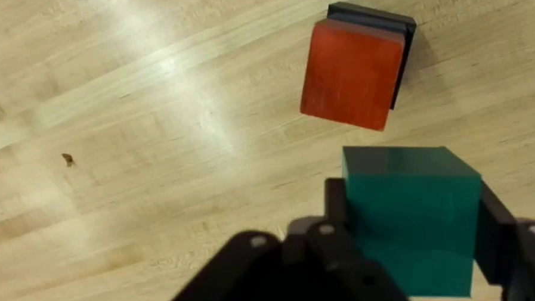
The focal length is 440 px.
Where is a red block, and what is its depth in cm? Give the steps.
Position in the image: (357, 52)
Endpoints: (307, 64), (395, 83)
Span in the image = √((395 - 307)² + (83 - 64)²) = 90 px
Real span ≈ 4.8 cm
Depth = focal length · real span / span in the image = 440 · 4.8 / 90 = 23.5 cm
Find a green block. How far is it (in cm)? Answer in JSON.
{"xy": [413, 186], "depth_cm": 14.5}
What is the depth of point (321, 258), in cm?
10.9
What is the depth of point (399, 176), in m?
0.144
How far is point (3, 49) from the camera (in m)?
0.457
